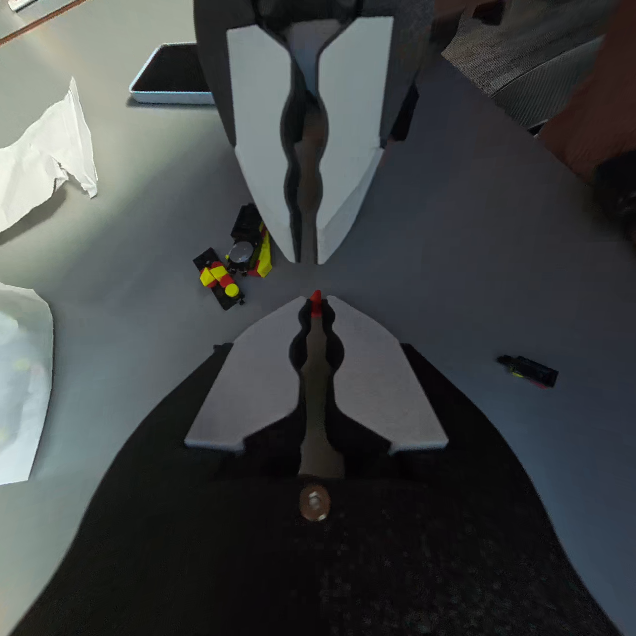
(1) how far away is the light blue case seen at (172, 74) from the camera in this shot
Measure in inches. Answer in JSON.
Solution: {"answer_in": 10.2}
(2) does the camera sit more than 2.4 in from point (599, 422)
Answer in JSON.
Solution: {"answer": true}
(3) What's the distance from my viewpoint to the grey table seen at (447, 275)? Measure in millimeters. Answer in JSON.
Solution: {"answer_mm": 153}
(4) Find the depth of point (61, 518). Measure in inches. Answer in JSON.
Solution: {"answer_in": 5.8}
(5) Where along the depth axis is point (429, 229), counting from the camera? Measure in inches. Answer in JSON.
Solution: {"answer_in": 6.5}
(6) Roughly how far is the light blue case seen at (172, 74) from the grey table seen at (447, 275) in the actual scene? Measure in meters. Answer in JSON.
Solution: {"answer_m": 0.321}
